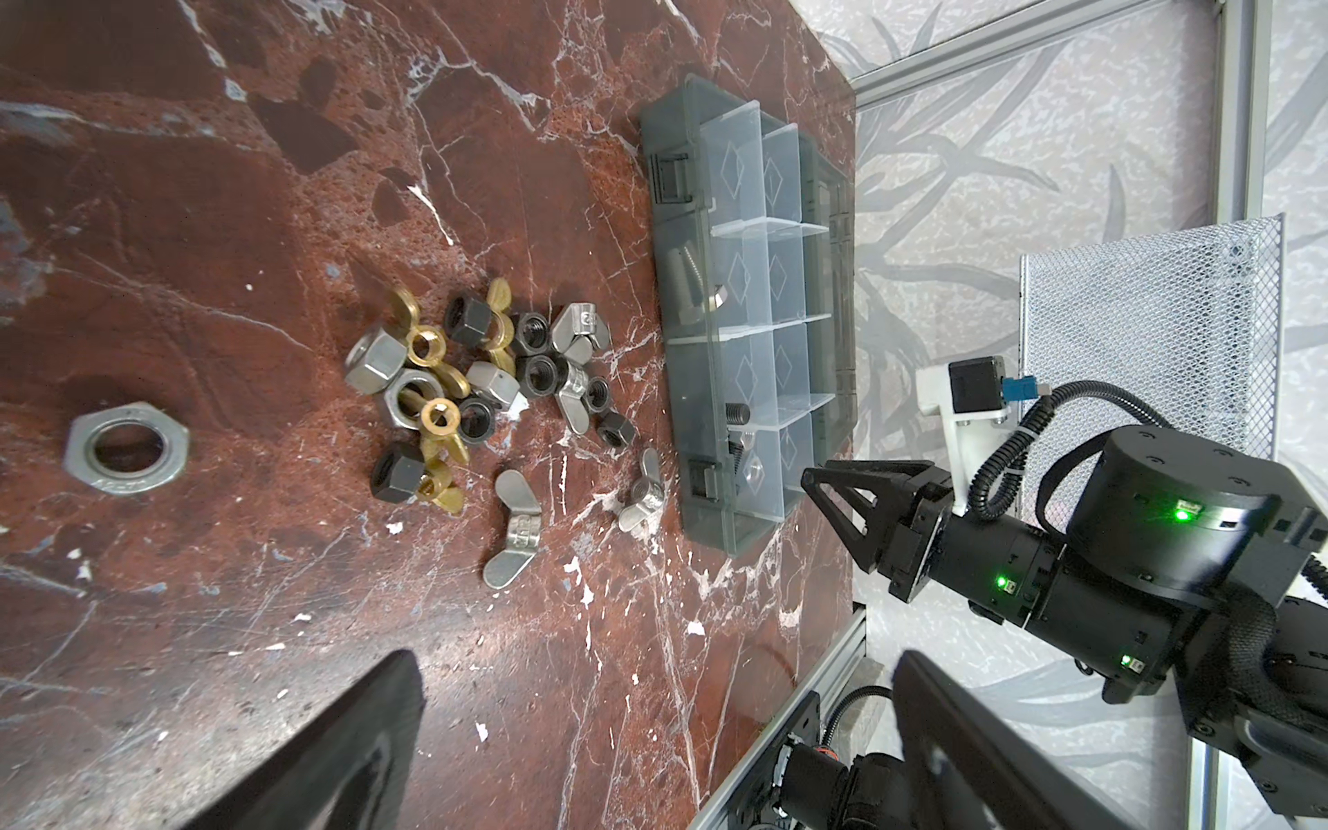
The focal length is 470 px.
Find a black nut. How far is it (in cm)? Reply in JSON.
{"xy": [398, 471], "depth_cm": 18.4}
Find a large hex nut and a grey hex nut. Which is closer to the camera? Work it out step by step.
Large hex nut: pixel (122, 482), depth ≈ 13.4 cm
Grey hex nut: pixel (375, 358), depth ≈ 17.4 cm
Depths: 13.4 < 17.4
Closer to the camera: large hex nut
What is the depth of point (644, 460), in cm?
31.2
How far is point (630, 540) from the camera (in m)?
0.320
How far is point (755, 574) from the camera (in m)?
0.460
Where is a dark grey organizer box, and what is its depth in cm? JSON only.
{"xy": [749, 197], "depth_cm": 33.6}
